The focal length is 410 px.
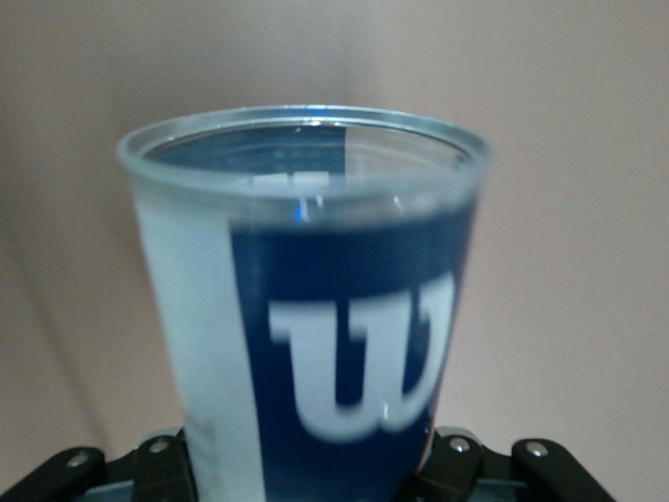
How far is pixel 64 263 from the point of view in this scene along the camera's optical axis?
0.671ft

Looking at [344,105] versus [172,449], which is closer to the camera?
[172,449]

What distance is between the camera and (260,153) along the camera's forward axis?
171 millimetres

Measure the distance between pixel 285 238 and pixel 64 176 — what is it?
0.588ft

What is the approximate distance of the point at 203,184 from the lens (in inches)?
5.31

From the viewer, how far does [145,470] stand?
102 mm

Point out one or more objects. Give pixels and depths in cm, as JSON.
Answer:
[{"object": "tennis can", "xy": [315, 315], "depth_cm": 8.3}]

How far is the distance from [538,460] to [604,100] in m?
0.178

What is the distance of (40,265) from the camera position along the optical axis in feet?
0.672

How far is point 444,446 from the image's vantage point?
0.107 metres

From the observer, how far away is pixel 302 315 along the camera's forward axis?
0.272ft

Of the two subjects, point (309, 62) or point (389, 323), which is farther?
point (309, 62)

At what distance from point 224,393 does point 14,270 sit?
18.5cm

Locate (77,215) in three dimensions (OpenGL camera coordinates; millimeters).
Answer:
(-131, 19, -203)

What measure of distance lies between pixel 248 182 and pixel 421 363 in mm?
101

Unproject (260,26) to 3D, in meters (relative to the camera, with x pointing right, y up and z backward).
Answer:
(-0.037, 0.109, -0.194)

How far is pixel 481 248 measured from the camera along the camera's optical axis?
20.2cm

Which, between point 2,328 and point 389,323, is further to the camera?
point 2,328
